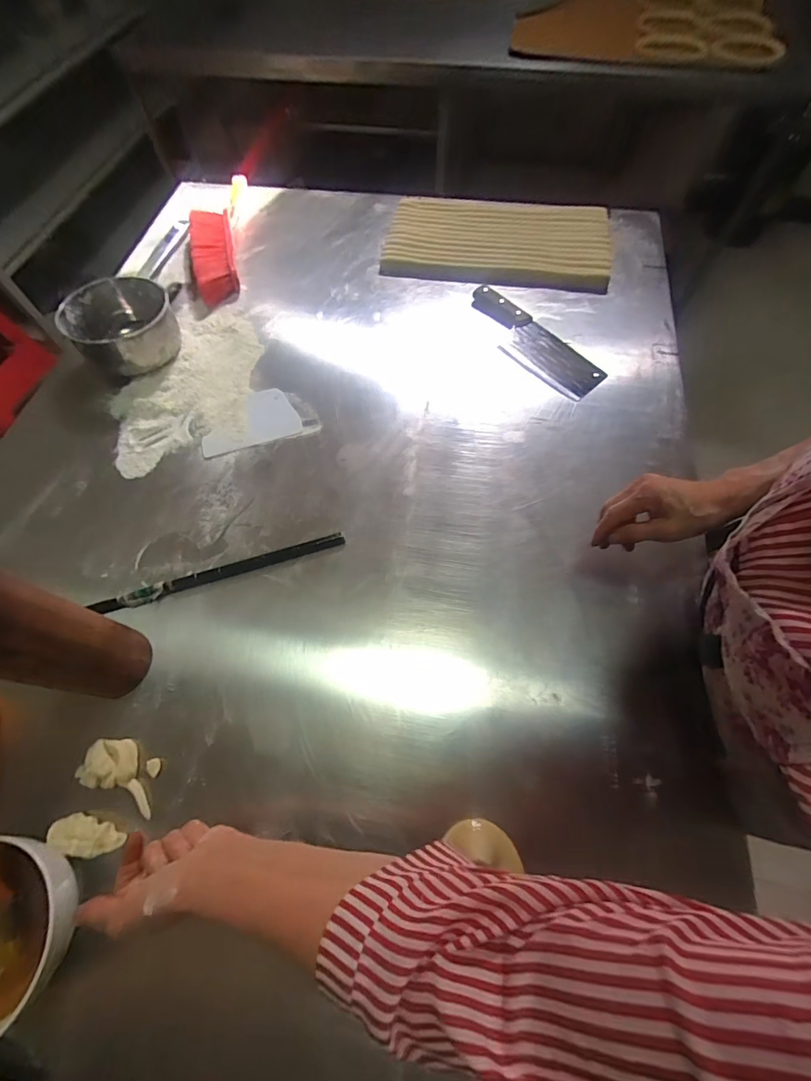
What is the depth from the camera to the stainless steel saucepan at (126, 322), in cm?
70.5
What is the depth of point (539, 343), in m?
0.719
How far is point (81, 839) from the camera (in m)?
0.424
